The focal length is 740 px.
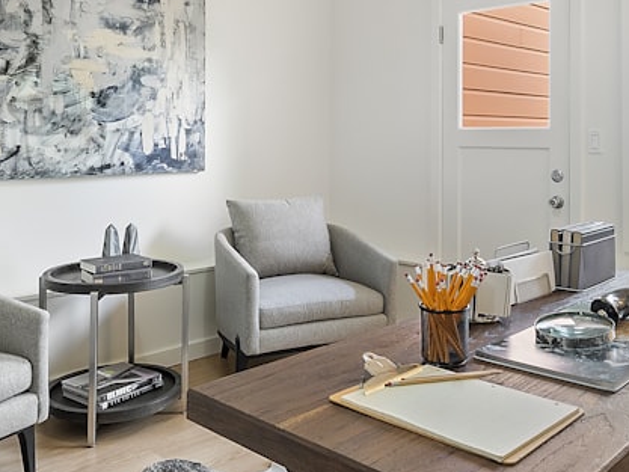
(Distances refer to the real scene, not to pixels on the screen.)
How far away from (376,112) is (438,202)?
0.67m

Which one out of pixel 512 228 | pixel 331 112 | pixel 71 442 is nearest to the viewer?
pixel 71 442

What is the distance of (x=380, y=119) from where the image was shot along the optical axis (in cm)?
419

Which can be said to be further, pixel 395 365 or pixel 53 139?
pixel 53 139

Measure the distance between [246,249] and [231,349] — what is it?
47 cm

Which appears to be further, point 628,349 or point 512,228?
point 512,228

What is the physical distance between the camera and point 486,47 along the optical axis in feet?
12.2

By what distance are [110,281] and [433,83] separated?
198 cm

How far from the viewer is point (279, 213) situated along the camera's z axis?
12.3 feet

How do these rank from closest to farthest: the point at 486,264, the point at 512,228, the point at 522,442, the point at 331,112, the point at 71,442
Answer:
the point at 522,442 < the point at 486,264 < the point at 71,442 < the point at 512,228 < the point at 331,112

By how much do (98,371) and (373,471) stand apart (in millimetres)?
2426

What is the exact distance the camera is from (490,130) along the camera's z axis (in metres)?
3.71

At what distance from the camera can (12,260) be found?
129 inches

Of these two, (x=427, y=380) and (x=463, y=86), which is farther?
(x=463, y=86)

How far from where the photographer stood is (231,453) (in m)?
2.86

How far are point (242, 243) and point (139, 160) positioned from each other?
64 cm

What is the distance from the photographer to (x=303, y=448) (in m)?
1.22

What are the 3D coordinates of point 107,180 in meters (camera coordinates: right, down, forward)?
(-0.97, -0.28, 3.52)

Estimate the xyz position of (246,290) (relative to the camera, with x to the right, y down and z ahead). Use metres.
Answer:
(-0.29, 0.22, 3.26)

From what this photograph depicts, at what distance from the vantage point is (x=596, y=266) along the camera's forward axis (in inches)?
88.6

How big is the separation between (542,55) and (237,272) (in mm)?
1775

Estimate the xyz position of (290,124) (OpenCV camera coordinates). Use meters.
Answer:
(-0.14, -0.66, 4.27)

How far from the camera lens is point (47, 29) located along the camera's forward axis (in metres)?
3.19
